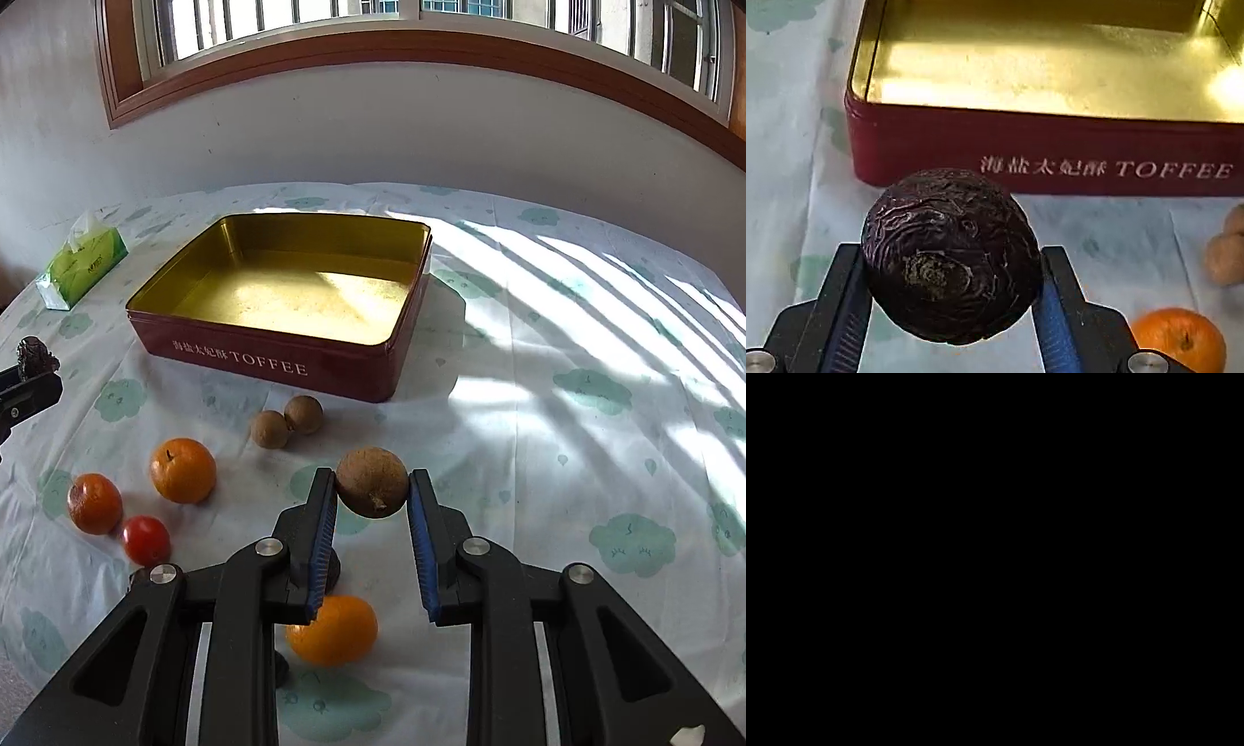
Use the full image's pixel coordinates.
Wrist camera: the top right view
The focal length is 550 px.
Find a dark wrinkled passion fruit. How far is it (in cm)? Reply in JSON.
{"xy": [951, 268], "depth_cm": 10.4}
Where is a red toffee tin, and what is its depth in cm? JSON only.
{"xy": [1080, 170], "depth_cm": 23.5}
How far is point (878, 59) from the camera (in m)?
0.318
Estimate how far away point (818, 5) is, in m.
0.358
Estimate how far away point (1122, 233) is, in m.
0.237
